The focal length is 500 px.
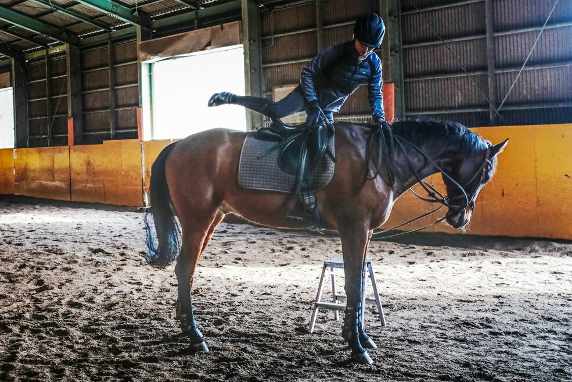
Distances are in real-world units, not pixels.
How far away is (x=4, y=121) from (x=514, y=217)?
19135 millimetres

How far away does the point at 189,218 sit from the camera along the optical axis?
12.2 ft

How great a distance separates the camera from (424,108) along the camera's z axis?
33.8ft

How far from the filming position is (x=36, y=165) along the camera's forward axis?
1596cm

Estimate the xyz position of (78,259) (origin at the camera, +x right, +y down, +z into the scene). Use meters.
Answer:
(-2.73, 0.90, 6.62)

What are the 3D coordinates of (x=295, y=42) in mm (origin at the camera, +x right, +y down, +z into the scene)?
(234, -3522, 11903)

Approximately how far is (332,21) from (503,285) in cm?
779

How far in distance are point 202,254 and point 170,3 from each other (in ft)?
30.1

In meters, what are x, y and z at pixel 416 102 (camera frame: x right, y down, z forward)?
(2.69, -1.82, 10.37)

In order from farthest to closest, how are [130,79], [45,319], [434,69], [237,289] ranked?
[130,79] > [434,69] > [237,289] > [45,319]

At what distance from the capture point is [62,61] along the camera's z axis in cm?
1738

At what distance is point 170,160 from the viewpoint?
3885mm

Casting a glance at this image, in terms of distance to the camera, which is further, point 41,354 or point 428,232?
point 428,232

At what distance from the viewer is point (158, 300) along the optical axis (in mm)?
4682

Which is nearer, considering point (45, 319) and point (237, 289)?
point (45, 319)

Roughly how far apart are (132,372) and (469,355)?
2.10 metres

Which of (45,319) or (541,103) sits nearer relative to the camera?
(45,319)

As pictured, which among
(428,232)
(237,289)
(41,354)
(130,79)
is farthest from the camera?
(130,79)

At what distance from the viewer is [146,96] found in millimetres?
14673

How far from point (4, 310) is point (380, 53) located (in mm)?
8543

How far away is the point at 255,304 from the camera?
14.9ft

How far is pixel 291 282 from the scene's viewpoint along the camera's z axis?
544cm

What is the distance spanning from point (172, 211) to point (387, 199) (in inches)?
66.2
